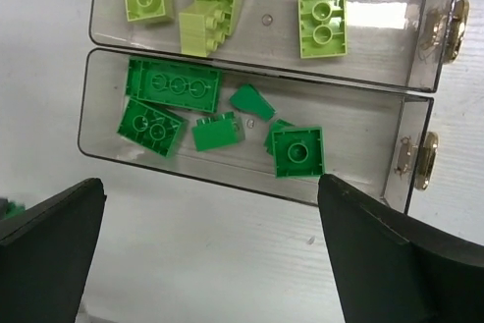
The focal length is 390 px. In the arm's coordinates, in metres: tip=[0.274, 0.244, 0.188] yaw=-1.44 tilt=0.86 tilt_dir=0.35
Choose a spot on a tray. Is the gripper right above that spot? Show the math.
Tray: pixel (375, 134)
Where the gripper would land: (269, 151)
Error right in the picture ≈ 0.079 m
Error up in the picture ≈ 0.013 m
Picture right, in the arm's axes = (cos(yaw), sin(yaw)) = (cos(-1.44), sin(-1.44)) = (0.130, -0.991)
Picture up, in the arm's axes = (-sin(yaw), cos(yaw)) = (0.991, 0.130)
Move = error right · picture right + error up · picture up = 0.079 · (0.130, -0.991) + 0.013 · (0.991, 0.130) = (0.023, -0.077) m
New position = tip + move = (0.274, 0.244) + (0.023, -0.077) = (0.297, 0.167) m
Distance to move = √(0.023² + (-0.077)²) = 0.080 m
Lined up (within 0.02 m)? 0.080 ≥ 0.02, so no
